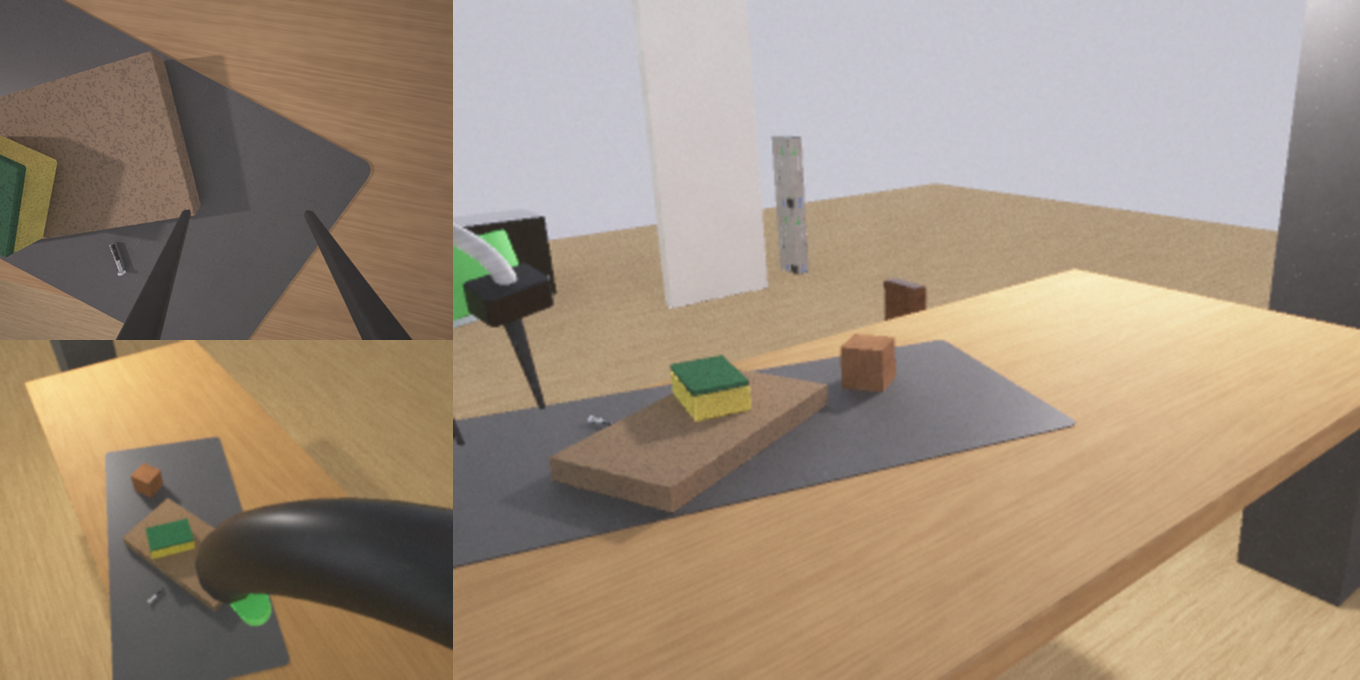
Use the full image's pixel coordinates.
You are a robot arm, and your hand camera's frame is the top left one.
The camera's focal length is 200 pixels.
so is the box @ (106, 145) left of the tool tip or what Yes.
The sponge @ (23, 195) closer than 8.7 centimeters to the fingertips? No.
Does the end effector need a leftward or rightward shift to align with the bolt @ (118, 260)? Left.
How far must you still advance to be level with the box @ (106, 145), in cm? 7.1 centimeters.
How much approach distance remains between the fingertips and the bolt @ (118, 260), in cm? 5.5 centimeters.
